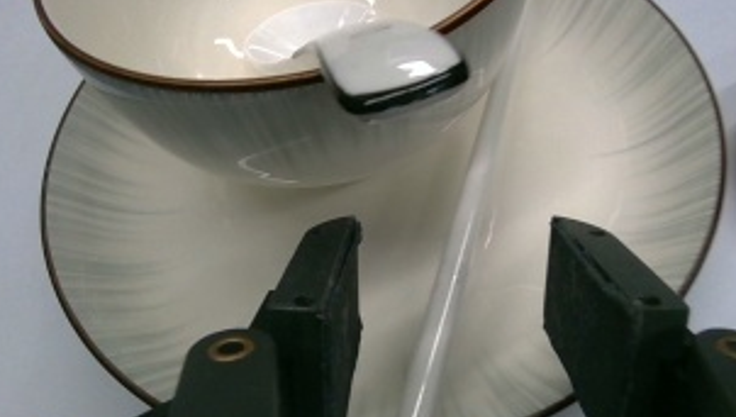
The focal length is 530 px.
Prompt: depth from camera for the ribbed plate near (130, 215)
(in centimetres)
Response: It's roughly 15.5 centimetres from the lens.

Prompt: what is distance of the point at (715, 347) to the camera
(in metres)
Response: It's roughly 0.061 metres from the lens.

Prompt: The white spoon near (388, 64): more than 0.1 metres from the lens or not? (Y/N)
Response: N.

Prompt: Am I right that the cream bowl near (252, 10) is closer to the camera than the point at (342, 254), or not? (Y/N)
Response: N.

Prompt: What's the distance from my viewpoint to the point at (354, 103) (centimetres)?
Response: I'd estimate 6.5 centimetres.

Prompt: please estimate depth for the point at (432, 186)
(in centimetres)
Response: 15.5 centimetres.

